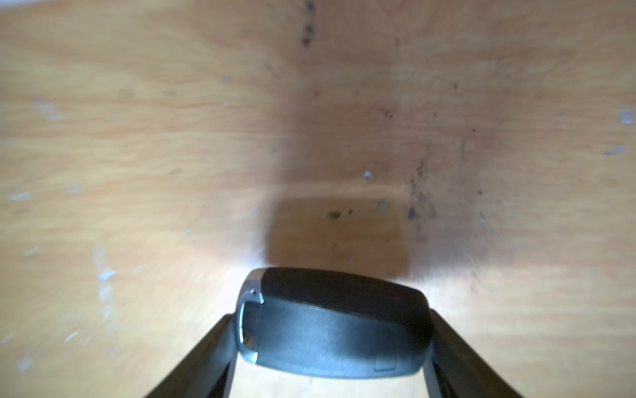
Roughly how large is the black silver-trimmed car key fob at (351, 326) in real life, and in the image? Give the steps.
True size ≈ 7.0 cm
Opposite edges: (237, 315), (431, 334)
Size in pixels = √((431 − 237)² + (334 − 315)²) = 195 px
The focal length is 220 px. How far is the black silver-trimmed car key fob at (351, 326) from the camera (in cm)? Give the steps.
Depth = focal length × true size ÷ size in pixels = 220 × 7.0 ÷ 195 = 7.9 cm
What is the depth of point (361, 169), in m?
0.096
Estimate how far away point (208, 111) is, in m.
0.095
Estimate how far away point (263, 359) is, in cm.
8.2
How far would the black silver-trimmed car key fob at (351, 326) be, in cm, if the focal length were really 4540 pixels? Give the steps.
Depth = focal length × true size ÷ size in pixels = 4540 × 7.0 ÷ 195 = 163.0 cm
